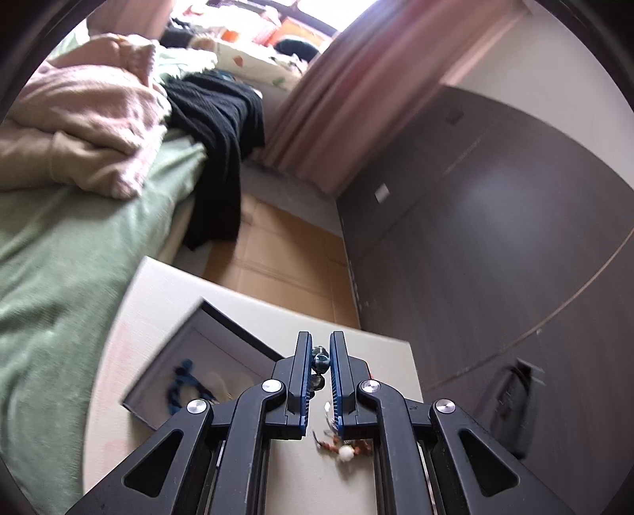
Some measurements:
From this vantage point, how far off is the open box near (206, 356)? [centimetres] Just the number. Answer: 21.0
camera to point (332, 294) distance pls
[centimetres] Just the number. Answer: 108.5
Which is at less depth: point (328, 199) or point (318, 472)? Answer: point (318, 472)
